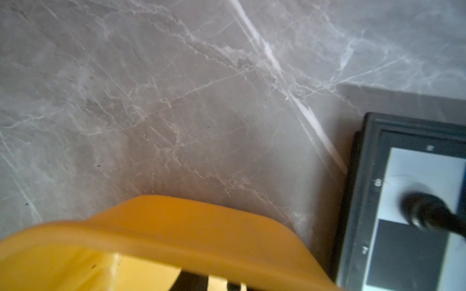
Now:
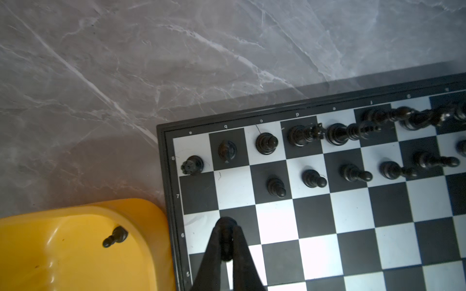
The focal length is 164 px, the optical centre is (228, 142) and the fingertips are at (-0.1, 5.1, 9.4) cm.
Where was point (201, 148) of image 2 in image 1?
[440, 183]
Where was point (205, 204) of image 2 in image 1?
[411, 280]
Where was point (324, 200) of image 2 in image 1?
out of view
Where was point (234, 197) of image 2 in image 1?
out of view
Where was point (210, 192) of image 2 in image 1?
[427, 266]
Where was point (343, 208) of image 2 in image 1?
out of view
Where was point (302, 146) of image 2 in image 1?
out of view
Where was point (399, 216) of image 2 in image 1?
out of view
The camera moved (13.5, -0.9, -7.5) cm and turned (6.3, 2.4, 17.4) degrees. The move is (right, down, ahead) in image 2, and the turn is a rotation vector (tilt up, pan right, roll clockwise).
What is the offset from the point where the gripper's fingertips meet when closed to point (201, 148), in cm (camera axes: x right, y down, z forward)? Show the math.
Same point in image 1: (440, 183)
Lens distortion: small
With the camera's turn undone = (440, 183) rotated by (-6.3, -2.4, -17.4) degrees = (430, 137)
Disparity in x = 430 - 201 = 229 px
Pixels from centre = 430 - 228 = 202 px
Depth = (focal length * move right - pixels from centre * move ahead) / disparity = (164 * 13.5 - 202 * (-7.5)) / 229 = (2214 - (-1515)) / 229 = 3729 / 229 = 16.3 cm
Right of the camera = (x - centre x) * depth / focal length = (201 - 228) * 16.3 / 164 = -2.7 cm
Down from the camera = (y - centre y) * depth / focal length = (148 - 142) * 16.3 / 164 = 0.6 cm
From the fingertips = (right, down, depth) - fingertips = (-2.7, 0.6, 16.3) - (-0.1, 5.1, 9.4) = (-2.6, -4.5, 6.9) cm
Is that point where the fingertips would close? no
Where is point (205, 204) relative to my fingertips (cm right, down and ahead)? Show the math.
Same point in image 1: (411, 280)
Lens distortion: small
With the camera's turn undone = (411, 280) rotated by (-6.3, -2.4, -17.4) degrees = (446, 240)
Disparity in x = 446 - 205 = 241 px
Pixels from centre = 446 - 228 = 218 px
Depth = (focal length * move right - pixels from centre * move ahead) / disparity = (164 * 13.5 - 218 * (-7.5)) / 241 = (2214 - (-1635)) / 241 = 3849 / 241 = 16.0 cm
Right of the camera: about -2.2 cm
Down from the camera: about 5.6 cm
From the fingertips = (right, down, depth) - fingertips = (-2.2, 5.6, 16.0) - (-0.1, 5.1, 9.4) = (-2.1, 0.5, 6.6) cm
Is that point where the fingertips would close? no
